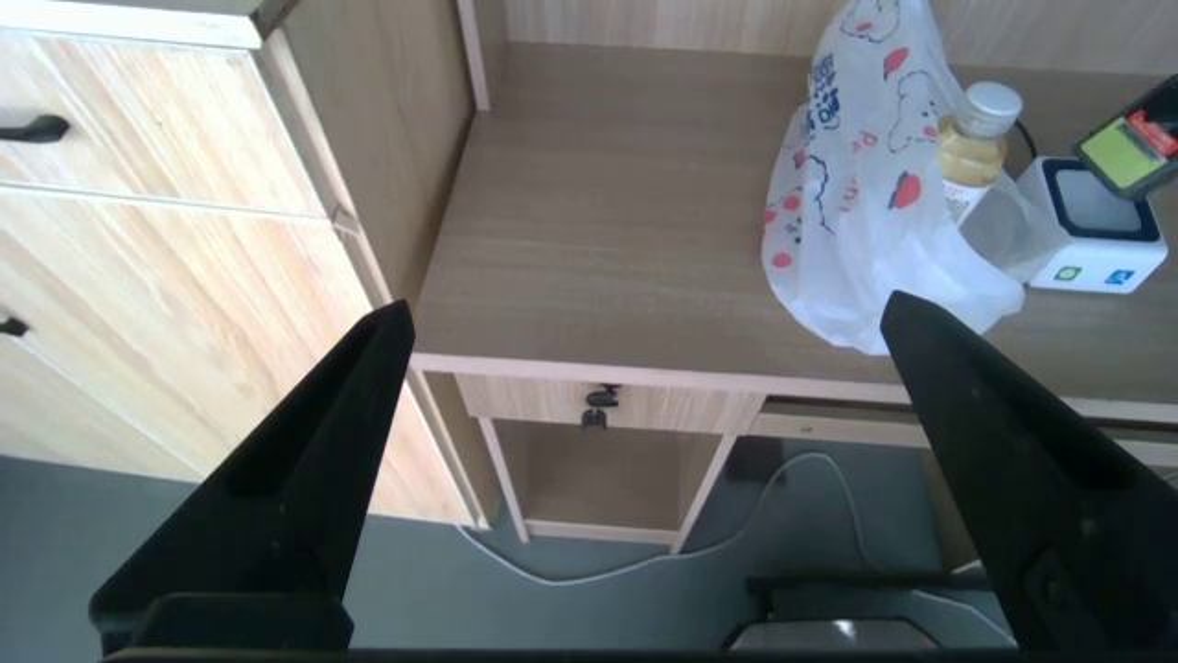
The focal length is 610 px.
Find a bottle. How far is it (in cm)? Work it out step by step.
Location: (976, 127)
Edge pixels: (940, 141), (1001, 161)
Apparent size = √((1001 - 940)² + (161 - 141)²) = 64 px
Real size ≈ 4.6 cm
Distance = focal length × real size / apparent size = 610 × 4.6 / 64 = 43.8 cm
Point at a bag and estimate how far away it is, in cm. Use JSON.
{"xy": [866, 240], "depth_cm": 46.9}
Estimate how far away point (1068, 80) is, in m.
0.739
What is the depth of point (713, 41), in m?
0.747
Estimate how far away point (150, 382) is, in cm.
73.1
